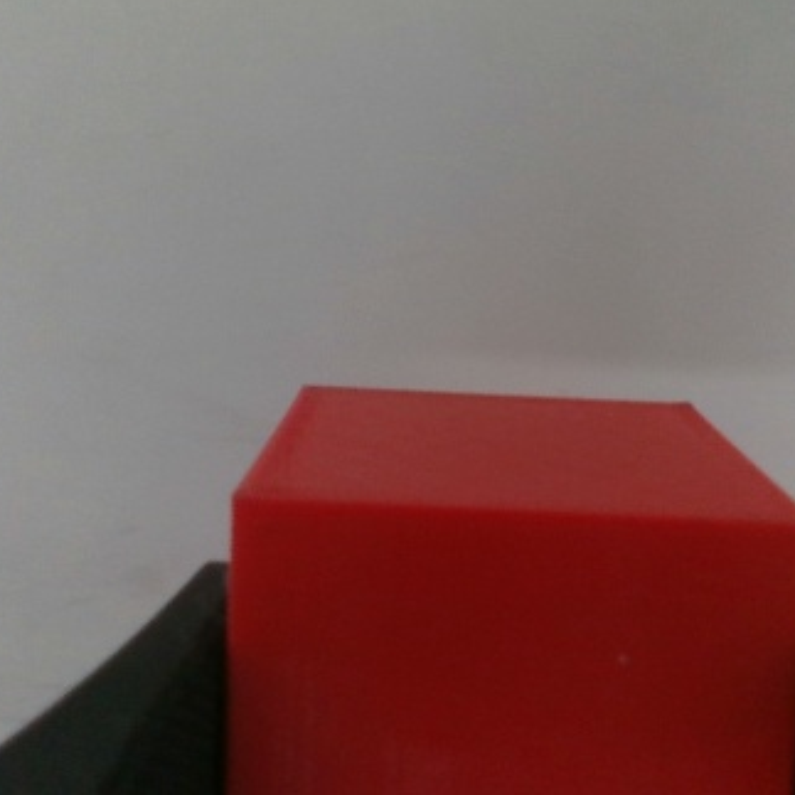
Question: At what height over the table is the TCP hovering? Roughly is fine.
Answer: 3 inches

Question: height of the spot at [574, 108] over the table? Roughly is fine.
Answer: 0 inches

